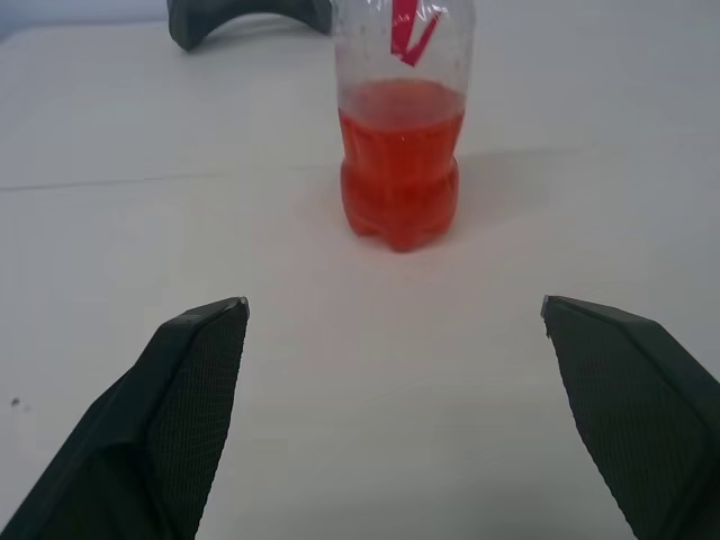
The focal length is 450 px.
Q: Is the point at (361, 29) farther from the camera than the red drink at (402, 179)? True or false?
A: False.
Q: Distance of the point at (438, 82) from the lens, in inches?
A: 7.5 in.
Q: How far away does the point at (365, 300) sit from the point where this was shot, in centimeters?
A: 21.5 cm.
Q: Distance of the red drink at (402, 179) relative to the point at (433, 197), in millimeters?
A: 21 mm.
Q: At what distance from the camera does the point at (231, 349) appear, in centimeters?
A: 9.1 cm.
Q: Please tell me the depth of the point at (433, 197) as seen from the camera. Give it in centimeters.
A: 21.7 cm.
